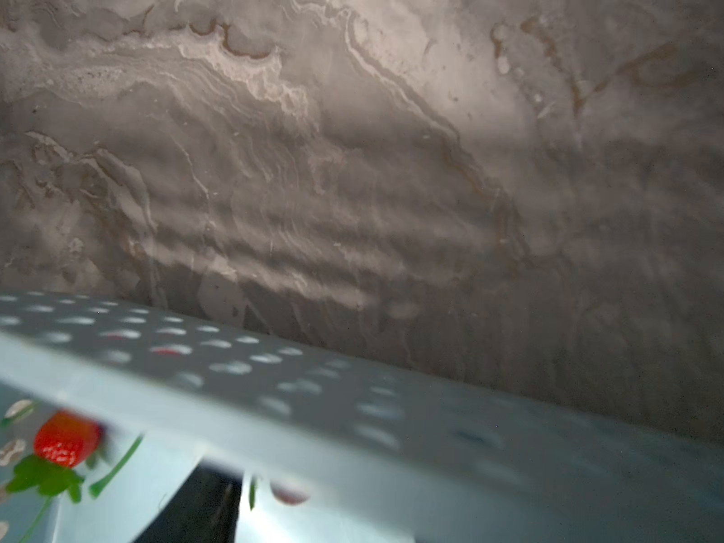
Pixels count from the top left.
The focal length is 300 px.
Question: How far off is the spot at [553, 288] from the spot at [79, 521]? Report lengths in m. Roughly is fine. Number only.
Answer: 0.20

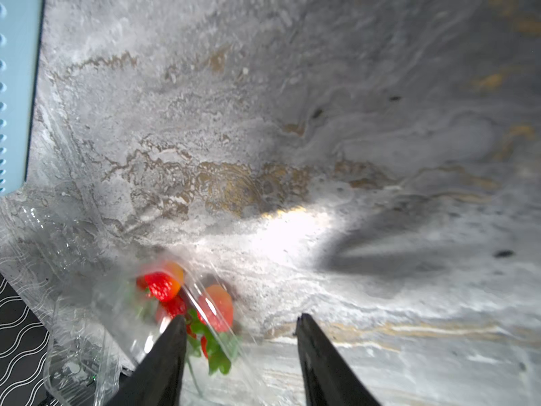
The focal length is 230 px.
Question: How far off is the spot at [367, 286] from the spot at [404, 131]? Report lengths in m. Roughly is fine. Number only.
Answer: 0.06

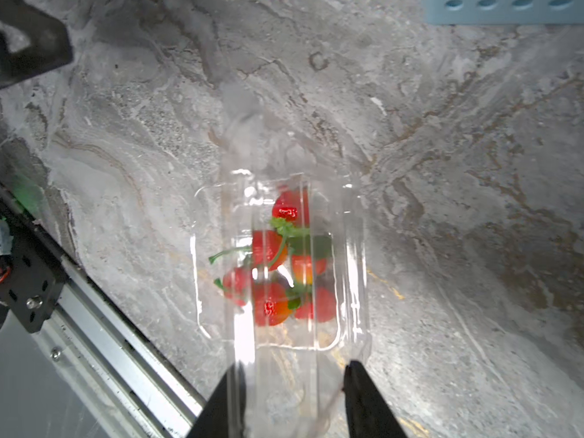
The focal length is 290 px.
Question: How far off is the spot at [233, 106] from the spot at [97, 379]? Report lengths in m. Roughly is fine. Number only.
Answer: 0.26

